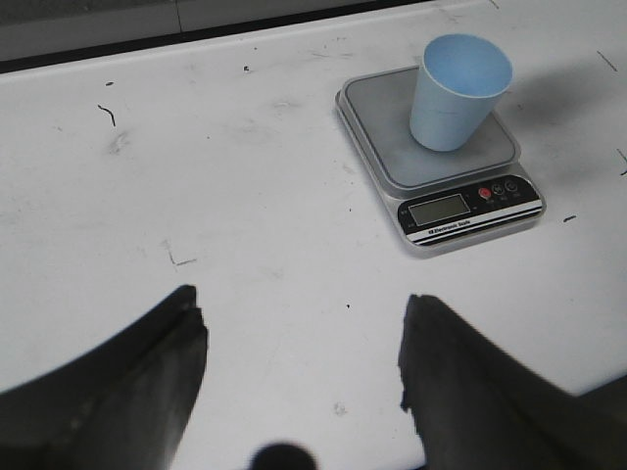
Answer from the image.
Prompt: How far away from the viewer does pixel (76, 321) sit?
Response: Close to 37.8 centimeters.

Prompt: What's the z-distance of pixel (595, 293) from the camera?
Response: The camera is 42.7 centimeters from pixel (595, 293).

Prompt: Work out how far pixel (77, 77) is from the camera's viewpoint.
Response: Pixel (77, 77) sits about 51.8 centimeters away.

